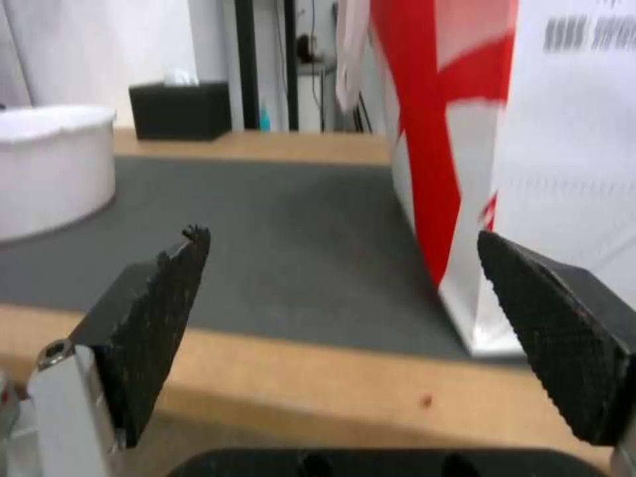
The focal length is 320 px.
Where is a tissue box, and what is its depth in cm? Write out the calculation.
Location: (169, 111)
Edges: (133, 112), (230, 111)
Apparent size = sqrt((230 - 133)^2 + (112 - 111)^2) = 97 px
Real size: about 23.3 cm
Depth = focal length * real size / apparent size = 320 * 23.3 / 97 = 76.9 cm
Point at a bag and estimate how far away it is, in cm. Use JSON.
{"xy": [511, 98], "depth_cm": 19.6}
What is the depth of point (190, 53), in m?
0.855
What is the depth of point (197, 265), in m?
0.115
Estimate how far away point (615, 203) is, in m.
0.210
